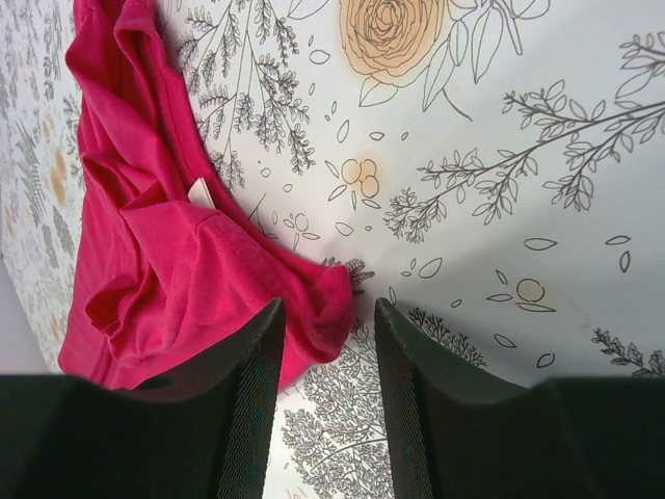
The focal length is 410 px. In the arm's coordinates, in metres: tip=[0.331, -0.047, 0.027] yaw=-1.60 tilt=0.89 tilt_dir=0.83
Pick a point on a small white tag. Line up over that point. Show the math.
Small white tag: at (200, 194)
Spot straight below the gripper: (359, 291)
Offset right in the image ≈ -0.098 m
Offset up in the image ≈ 0.027 m
Image right, in the arm's axes = (cos(yaw), sin(yaw)) = (cos(-1.60), sin(-1.60)) = (-0.029, -1.000)
Image up, in the arm's axes = (-sin(yaw), cos(yaw)) = (1.000, -0.029)
Move = offset right · image right + offset up · image up = -0.098 · (-0.029, -1.000) + 0.027 · (1.000, -0.029) = (0.030, 0.097) m
Goal = tip + move = (0.331, -0.047) + (0.030, 0.097) = (0.361, 0.050) m
Distance to move = √(0.030² + 0.097²) = 0.102 m
Lined up before the move (within 0.02 m)? 0.102 ≥ 0.02, so no
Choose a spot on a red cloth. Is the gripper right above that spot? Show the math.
Red cloth: at (174, 272)
Spot straight below the gripper: (359, 291)
Offset right in the image ≈ -0.109 m
Offset up in the image ≈ -0.014 m, after correcting for the viewing angle (in raw pixels, the point is above the landing spot)
Image right, in the arm's axes = (cos(yaw), sin(yaw)) = (cos(-1.60), sin(-1.60)) = (-0.029, -1.000)
Image up, in the arm's axes = (-sin(yaw), cos(yaw)) = (1.000, -0.029)
Move = offset right · image right + offset up · image up = -0.109 · (-0.029, -1.000) + (-0.014) · (1.000, -0.029) = (-0.011, 0.109) m
Goal = tip + move = (0.331, -0.047) + (-0.011, 0.109) = (0.320, 0.062) m
Distance to move = √((-0.011)² + 0.109²) = 0.110 m
Lined up (within 0.02 m)? 0.110 ≥ 0.02, so no
